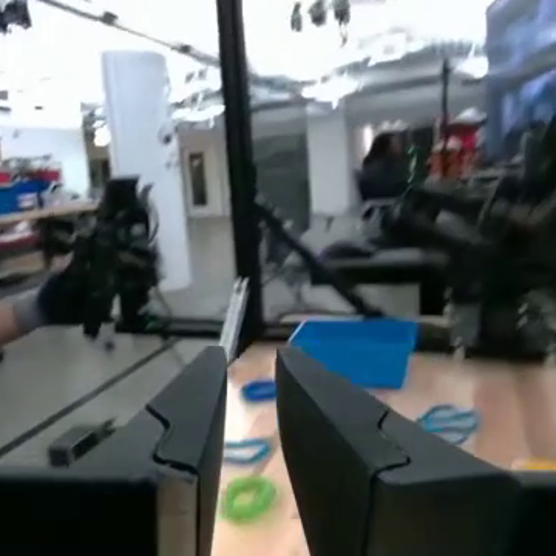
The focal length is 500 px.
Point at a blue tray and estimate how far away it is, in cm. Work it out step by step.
Pixel: (362, 348)
Edges: (290, 345), (410, 356)
Span in the image = sqrt((410 - 290)^2 + (356 - 345)^2) = 121 px
Actual span ≈ 14.5 cm
Distance = focal length * actual span / span in the image = 500 * 14.5 / 121 = 59.9 cm
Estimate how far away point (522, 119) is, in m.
1.043
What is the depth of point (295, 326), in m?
0.844
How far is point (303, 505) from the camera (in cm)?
8.6
